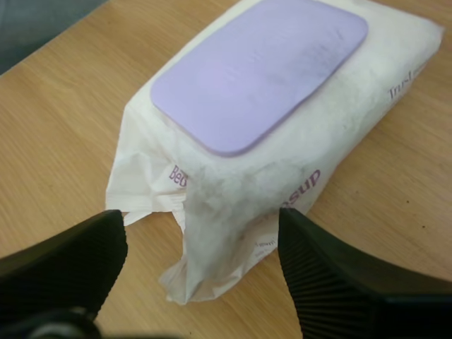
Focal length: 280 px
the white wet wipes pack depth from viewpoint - 124 millimeters.
